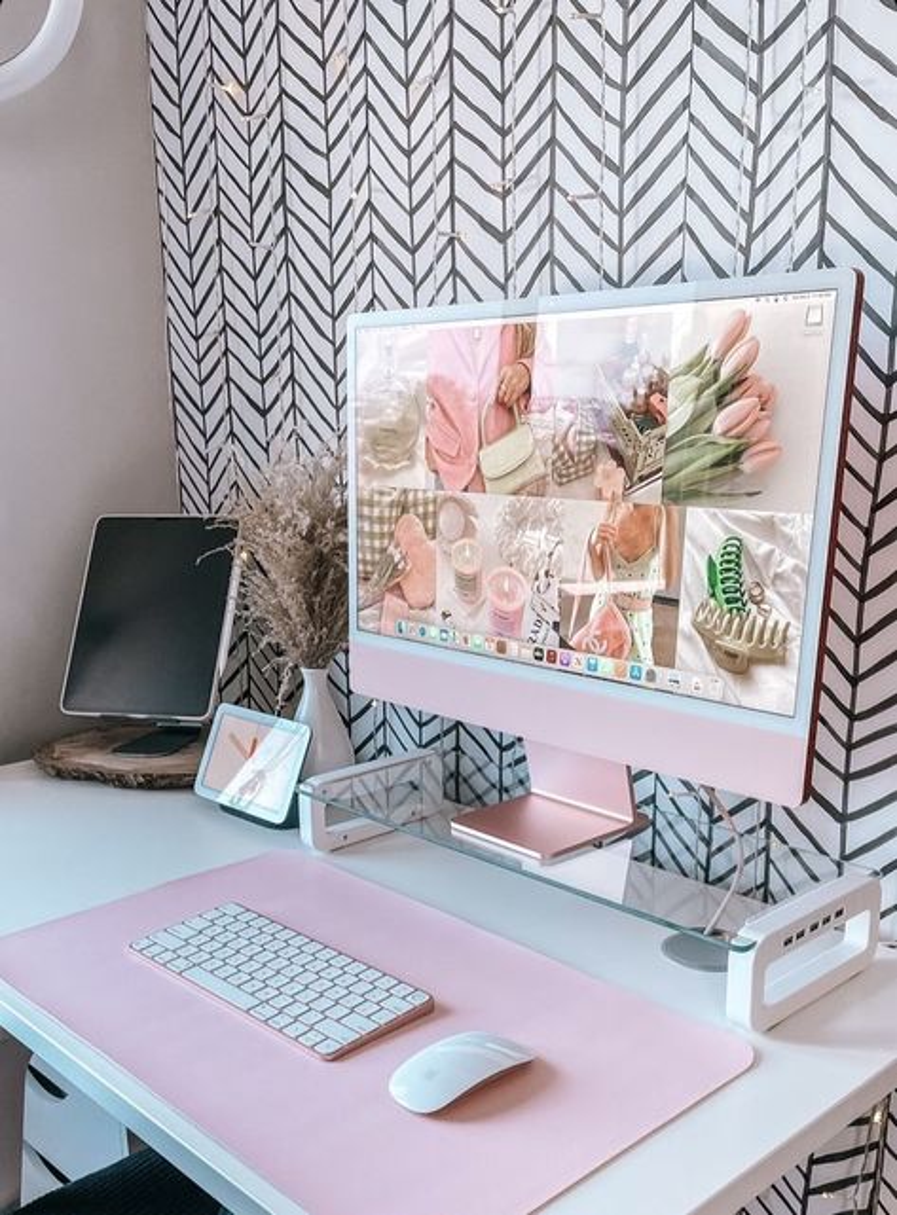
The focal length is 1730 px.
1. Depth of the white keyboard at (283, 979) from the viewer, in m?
1.321 meters, roughly.
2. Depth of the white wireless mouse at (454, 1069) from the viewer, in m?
1.184 meters, roughly.
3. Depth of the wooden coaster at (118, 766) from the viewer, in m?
1.807 meters, roughly.
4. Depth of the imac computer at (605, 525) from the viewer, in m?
1.363 meters, roughly.
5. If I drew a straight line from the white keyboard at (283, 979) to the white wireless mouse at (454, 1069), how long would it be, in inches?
7.5 inches or so.
